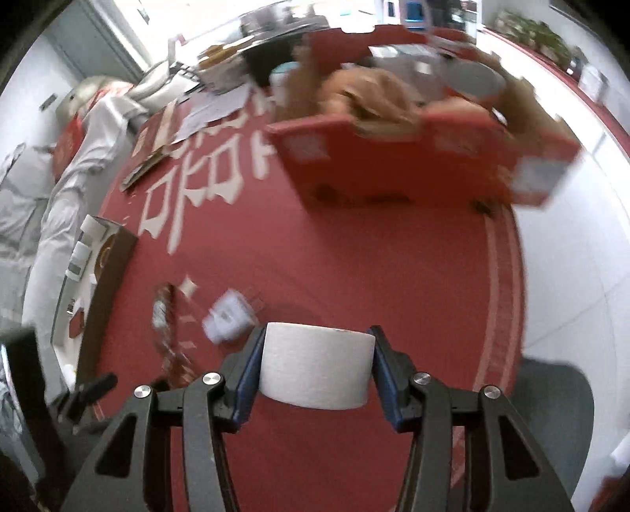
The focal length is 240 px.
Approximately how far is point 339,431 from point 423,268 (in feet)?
0.444

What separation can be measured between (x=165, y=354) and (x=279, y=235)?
0.166 m

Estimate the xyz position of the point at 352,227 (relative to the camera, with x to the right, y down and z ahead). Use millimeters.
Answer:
(29, -35, 199)

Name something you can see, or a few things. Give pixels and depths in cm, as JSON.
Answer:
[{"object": "red counter", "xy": [354, 268], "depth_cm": 18.6}, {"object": "plug", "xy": [230, 315], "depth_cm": 17.8}, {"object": "tape roll", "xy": [315, 370], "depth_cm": 8.1}, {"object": "red box", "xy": [414, 157], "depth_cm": 14.3}]

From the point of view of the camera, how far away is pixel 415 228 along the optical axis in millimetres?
185

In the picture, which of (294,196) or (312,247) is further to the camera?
(294,196)

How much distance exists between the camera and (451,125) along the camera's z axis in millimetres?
111

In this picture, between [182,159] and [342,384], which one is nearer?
[342,384]

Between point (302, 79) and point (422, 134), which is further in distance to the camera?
point (302, 79)

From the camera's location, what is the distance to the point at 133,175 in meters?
0.317

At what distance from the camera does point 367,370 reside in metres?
0.089

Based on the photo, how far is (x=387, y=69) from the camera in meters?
0.195

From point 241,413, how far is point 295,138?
15.1 cm

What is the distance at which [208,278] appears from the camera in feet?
0.711

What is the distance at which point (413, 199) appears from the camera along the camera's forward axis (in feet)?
0.617

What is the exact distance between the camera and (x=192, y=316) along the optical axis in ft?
0.678

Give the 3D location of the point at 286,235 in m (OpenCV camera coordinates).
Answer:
(-0.028, -0.030, 0.212)

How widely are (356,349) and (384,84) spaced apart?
24.2 centimetres
